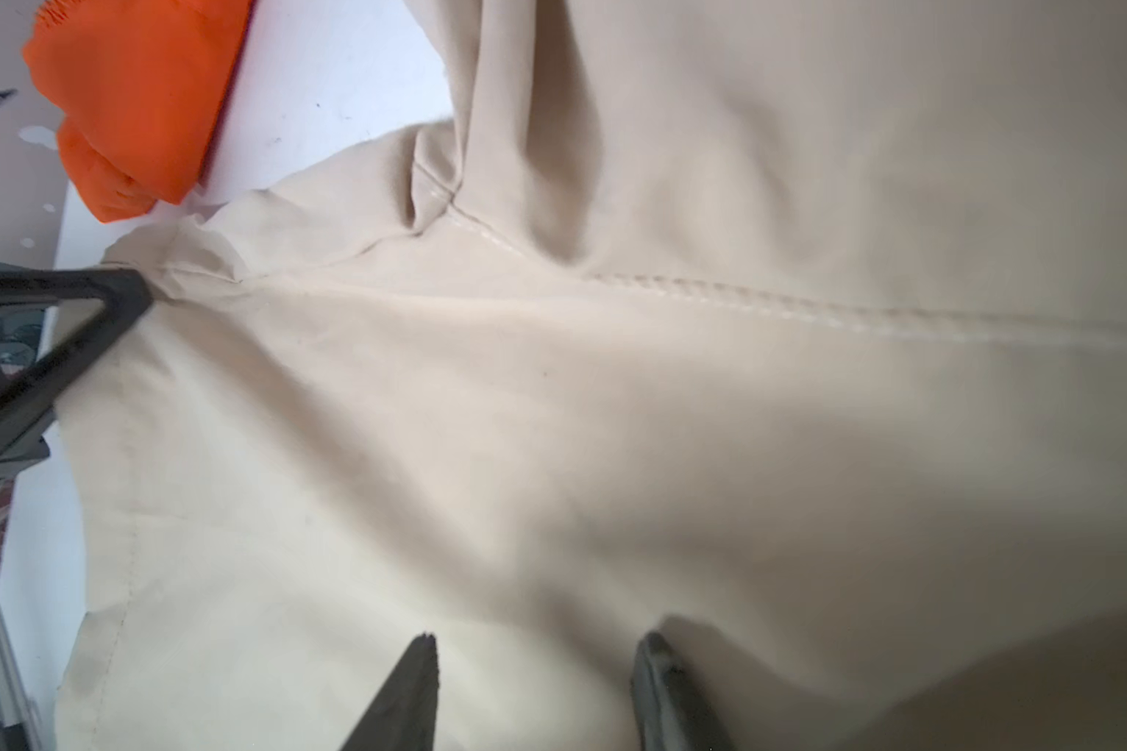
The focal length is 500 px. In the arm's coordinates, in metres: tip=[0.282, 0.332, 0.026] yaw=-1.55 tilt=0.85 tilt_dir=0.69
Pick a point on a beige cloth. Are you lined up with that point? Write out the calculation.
Beige cloth: pixel (675, 401)
Spot straight below the gripper: (557, 645)
Error right in the image ≈ 0.029 m
Error up in the image ≈ 0.045 m
Image right, in the arm's axes = (cos(yaw), sin(yaw)) = (cos(-1.55), sin(-1.55)) = (0.021, -1.000)
Image up, in the arm's axes = (-sin(yaw), cos(yaw)) = (1.000, 0.021)
Move = error right × image right + error up × image up = 0.029 × (0.021, -1.000) + 0.045 × (1.000, 0.021) = (0.046, -0.028) m
New position = tip + move = (0.282, 0.332) + (0.046, -0.028) = (0.328, 0.304) m
Distance to move = √(0.046² + (-0.028)²) = 0.054 m
Lined up (within 0.02 m)? 0.054 ≥ 0.02, so no
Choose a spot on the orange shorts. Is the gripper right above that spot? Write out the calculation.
Orange shorts: pixel (140, 82)
Spot straight below the gripper: (557, 645)
Error right in the image ≈ -0.197 m
Error up in the image ≈ 0.192 m
Image right, in the arm's axes = (cos(yaw), sin(yaw)) = (cos(-1.55), sin(-1.55)) = (0.021, -1.000)
Image up, in the arm's axes = (-sin(yaw), cos(yaw)) = (1.000, 0.021)
Move = error right × image right + error up × image up = -0.197 × (0.021, -1.000) + 0.192 × (1.000, 0.021) = (0.188, 0.201) m
New position = tip + move = (0.282, 0.332) + (0.188, 0.201) = (0.470, 0.533) m
Distance to move = √(0.188² + 0.201²) = 0.275 m
Lined up (within 0.02 m)? 0.275 ≥ 0.02, so no
